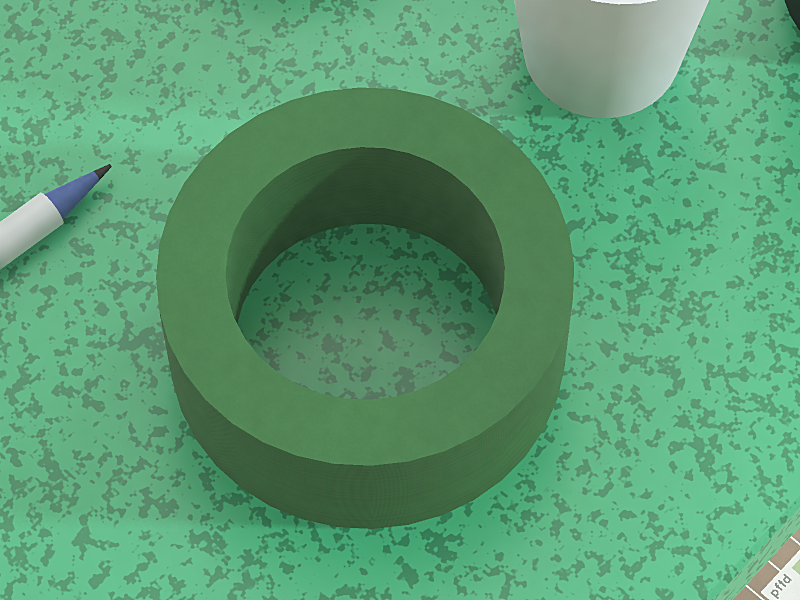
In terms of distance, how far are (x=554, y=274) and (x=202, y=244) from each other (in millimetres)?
96

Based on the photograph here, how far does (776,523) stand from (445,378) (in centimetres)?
10.7

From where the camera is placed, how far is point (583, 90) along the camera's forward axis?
0.85 meters

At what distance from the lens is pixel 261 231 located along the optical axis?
32.50 inches

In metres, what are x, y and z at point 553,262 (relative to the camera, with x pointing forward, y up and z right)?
(0.795, 0.010, 0.042)

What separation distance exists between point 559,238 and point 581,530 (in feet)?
0.27

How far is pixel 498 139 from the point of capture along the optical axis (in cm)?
81.1

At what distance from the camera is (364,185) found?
0.83 m

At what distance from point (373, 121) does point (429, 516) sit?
0.364 ft

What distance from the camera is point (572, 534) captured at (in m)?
0.81

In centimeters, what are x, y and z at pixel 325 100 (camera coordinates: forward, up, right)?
(81.6, 5.6, -2.1)

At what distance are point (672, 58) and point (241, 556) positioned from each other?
0.19 m

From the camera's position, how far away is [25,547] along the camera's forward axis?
812 mm

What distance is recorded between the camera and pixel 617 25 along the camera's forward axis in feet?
2.63

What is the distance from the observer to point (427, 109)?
81.5cm

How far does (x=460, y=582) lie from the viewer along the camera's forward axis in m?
0.81

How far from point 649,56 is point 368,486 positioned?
0.15m

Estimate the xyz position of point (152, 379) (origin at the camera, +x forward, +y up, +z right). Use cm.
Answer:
(83.3, -2.3, -7.1)
